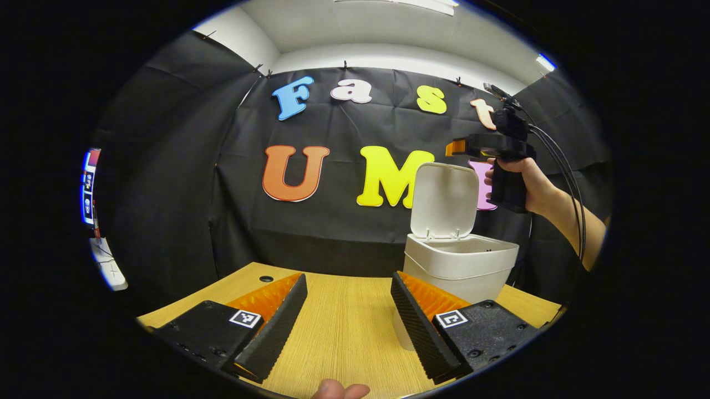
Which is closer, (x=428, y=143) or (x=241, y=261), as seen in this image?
(x=241, y=261)

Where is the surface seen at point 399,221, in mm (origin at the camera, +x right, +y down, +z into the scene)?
(202, 88, 746)

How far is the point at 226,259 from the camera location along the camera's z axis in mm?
667

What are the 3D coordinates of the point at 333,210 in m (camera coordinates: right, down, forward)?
(-0.082, 0.035, 0.739)

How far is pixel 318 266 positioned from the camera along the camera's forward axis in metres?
0.697

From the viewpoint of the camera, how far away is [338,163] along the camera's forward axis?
77.5cm

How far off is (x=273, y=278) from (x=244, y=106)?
98.6 cm

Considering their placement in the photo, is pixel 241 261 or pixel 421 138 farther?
pixel 421 138

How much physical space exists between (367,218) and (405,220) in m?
0.171

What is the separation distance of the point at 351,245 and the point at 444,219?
1.363 feet

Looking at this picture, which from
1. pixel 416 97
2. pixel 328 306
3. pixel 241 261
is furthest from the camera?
pixel 416 97

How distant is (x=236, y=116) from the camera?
0.677 meters

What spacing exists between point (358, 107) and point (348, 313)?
3.215 ft

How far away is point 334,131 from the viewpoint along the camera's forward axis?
0.784 meters

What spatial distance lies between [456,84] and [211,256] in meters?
1.878

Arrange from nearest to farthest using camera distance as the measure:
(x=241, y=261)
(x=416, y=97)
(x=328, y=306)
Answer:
(x=328, y=306)
(x=241, y=261)
(x=416, y=97)

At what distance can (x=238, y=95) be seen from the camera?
2.091 ft

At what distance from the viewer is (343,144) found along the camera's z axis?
0.784 m

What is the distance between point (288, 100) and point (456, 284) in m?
1.091

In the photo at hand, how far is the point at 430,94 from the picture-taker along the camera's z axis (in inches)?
31.28

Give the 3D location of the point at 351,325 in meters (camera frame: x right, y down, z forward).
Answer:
(-0.003, 0.344, 0.342)

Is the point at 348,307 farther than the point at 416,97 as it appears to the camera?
No

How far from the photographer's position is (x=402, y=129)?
79.3cm
